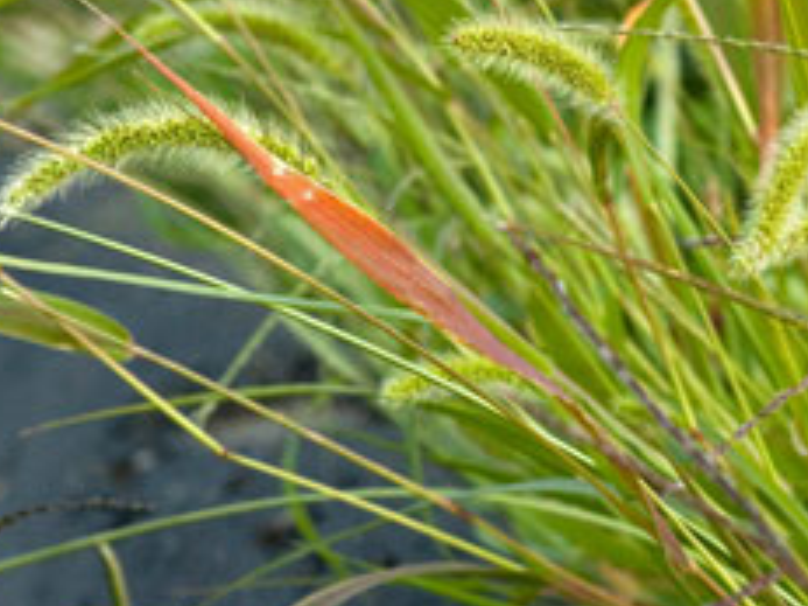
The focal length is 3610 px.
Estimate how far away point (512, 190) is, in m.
0.87
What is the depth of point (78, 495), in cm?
104.1
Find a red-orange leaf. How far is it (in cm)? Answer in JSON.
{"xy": [365, 243], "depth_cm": 69.2}
